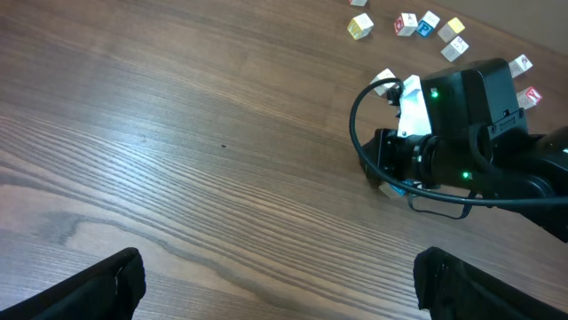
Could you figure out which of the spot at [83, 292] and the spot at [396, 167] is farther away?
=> spot at [396, 167]
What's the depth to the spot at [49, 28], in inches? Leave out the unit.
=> 17.5
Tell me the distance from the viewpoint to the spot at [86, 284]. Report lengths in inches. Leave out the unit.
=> 2.7
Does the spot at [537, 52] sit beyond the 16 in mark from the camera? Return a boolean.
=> true
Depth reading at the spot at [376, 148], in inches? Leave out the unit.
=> 14.1
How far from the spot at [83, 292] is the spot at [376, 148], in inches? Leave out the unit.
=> 13.2
